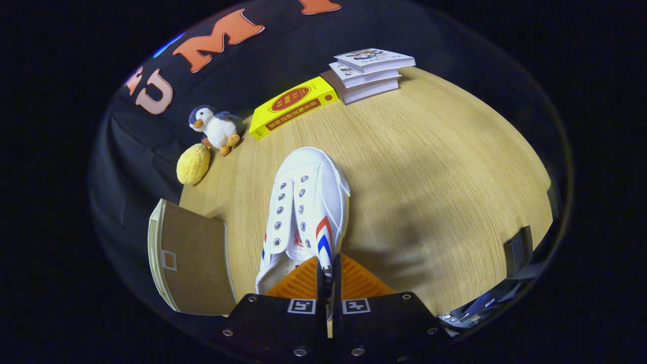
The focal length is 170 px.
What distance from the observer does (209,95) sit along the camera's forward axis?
0.461 m

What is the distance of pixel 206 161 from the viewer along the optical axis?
48.3 centimetres

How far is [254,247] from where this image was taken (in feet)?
0.861

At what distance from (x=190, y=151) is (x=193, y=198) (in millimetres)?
198

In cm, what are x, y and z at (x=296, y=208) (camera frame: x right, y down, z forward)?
(-3.2, 2.2, 16.1)

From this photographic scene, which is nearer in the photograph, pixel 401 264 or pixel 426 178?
pixel 401 264

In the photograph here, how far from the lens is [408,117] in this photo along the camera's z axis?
26.7 centimetres

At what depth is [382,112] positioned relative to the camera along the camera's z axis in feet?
0.970

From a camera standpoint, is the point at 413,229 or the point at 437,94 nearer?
the point at 413,229

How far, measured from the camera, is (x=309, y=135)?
34.2 centimetres

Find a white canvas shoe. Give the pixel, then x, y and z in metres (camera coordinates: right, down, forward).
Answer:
[308, 202], at (-0.019, 0.015, 0.152)

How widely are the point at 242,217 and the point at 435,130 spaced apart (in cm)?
41.9

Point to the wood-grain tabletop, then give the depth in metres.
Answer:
(429, 167), 0.210 metres

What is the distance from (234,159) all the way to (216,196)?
0.452 ft

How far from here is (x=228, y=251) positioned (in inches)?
11.16

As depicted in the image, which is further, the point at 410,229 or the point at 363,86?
the point at 363,86

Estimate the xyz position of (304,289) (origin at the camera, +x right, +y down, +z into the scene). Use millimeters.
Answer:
(-16, 73, 85)

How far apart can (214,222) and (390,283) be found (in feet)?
1.146

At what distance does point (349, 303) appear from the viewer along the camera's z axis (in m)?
0.064
